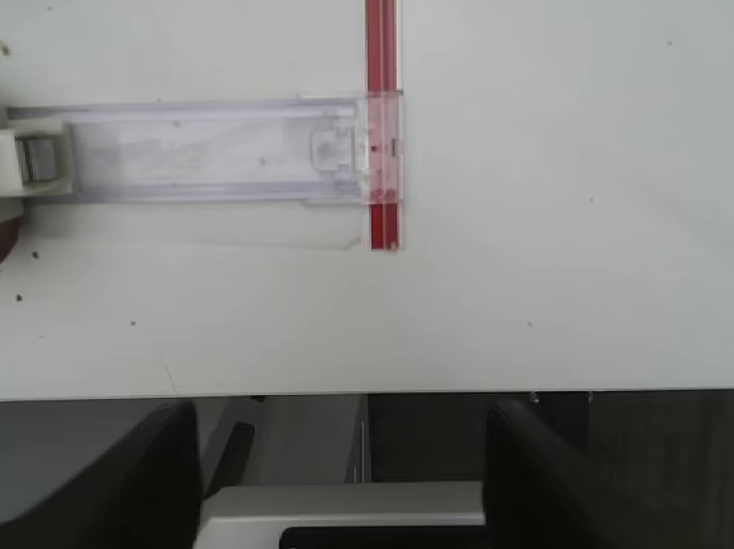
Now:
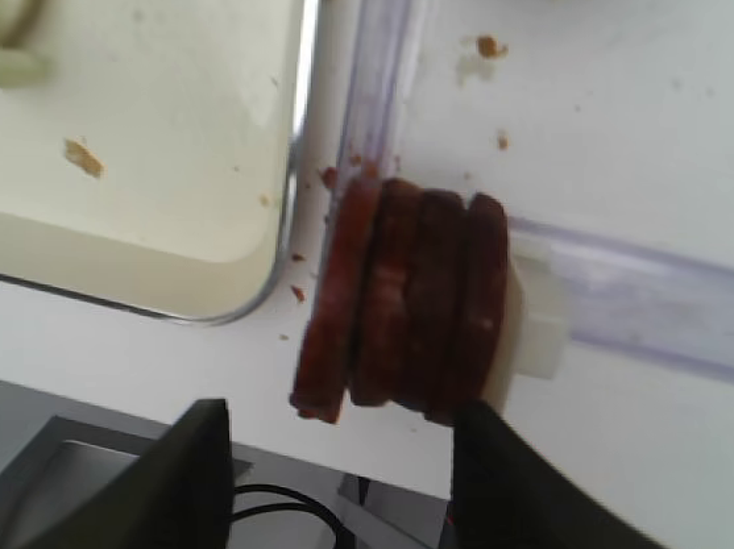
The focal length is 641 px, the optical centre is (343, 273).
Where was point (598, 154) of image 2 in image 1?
[78, 39]
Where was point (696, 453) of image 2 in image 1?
[271, 276]
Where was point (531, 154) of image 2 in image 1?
[31, 52]
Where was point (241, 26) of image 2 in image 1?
out of view
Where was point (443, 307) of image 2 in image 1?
out of view
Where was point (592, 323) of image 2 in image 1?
[137, 182]
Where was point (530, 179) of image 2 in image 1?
[38, 73]
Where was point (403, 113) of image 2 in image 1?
out of view
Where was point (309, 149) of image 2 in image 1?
out of view
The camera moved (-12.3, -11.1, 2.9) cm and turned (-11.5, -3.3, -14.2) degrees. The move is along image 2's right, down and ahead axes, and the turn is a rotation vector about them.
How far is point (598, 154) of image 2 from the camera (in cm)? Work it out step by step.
Match in image 1: (78, 39)
Lens distortion: small
Without the rotation = (78, 39) rotated by (11.5, 3.3, 14.2) degrees = (181, -174)
Shift in x = 181 - 598 = -417 px
Pixels from centre = 181 - 343 = -162 px
Depth = (focal length * move right - pixels from centre * move ahead) / shift = (641 * (-12.3) - (-162) * 2.9) / (-417) = (-7884.3 - (-469.8)) / (-417) = -7414.5 / (-417) = 17.8 cm
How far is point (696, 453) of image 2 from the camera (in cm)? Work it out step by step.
Match in image 1: (271, 276)
Lens distortion: small
Without the rotation = (271, 276) rotated by (11.5, 3.3, 14.2) degrees = (324, 134)
Shift in x = 324 - 696 = -372 px
Pixels from centre = 324 - 343 = -19 px
Depth = (focal length * move right - pixels from centre * move ahead) / shift = (641 * (-12.3) - (-19) * 2.9) / (-372) = (-7884.3 - (-55.1)) / (-372) = -7829.2 / (-372) = 21.0 cm
